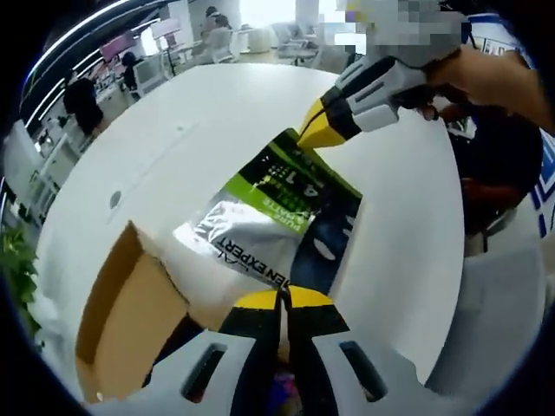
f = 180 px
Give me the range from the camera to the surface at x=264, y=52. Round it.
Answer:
127in
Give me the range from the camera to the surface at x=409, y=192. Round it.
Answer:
9in
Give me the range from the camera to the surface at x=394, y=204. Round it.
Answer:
9in
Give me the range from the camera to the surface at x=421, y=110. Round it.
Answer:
4in
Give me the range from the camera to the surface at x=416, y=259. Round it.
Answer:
7in
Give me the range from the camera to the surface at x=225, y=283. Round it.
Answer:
7in
